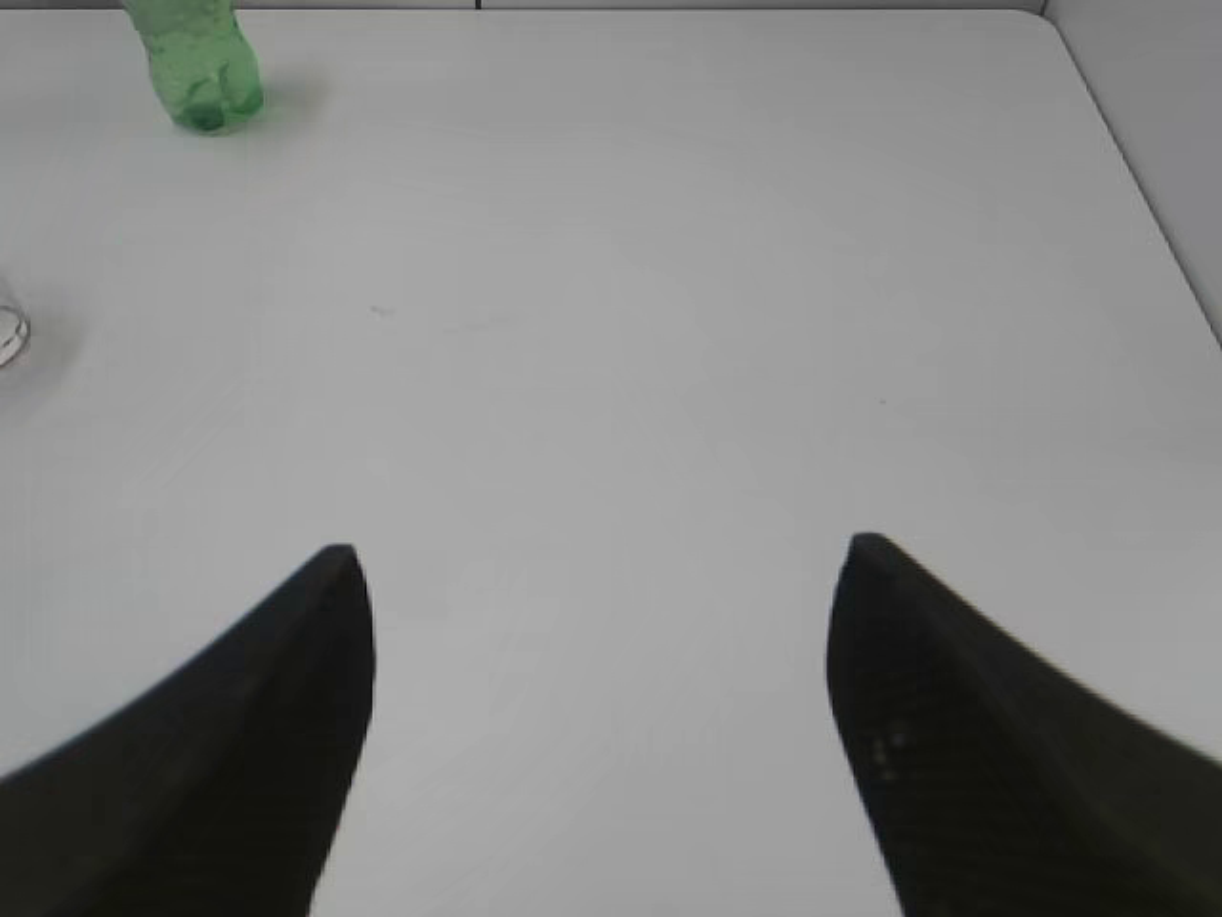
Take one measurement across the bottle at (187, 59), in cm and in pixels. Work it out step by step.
Physical size ~ 5.4 cm
Endpoints: (150, 73), (246, 39)
Apparent size = sqrt((246 - 150)**2 + (73 - 39)**2) = 102 px
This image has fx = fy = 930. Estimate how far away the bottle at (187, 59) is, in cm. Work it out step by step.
Distance from the camera = focal length * physical size / apparent size = 930 * 5.4 / 102 = 49.2 cm
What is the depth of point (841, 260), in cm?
48.4
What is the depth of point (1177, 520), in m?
0.39
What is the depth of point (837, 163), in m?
0.53
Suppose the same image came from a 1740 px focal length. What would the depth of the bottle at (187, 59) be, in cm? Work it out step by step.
Distance from the camera = focal length * physical size / apparent size = 1740 * 5.4 / 102 = 92.1 cm
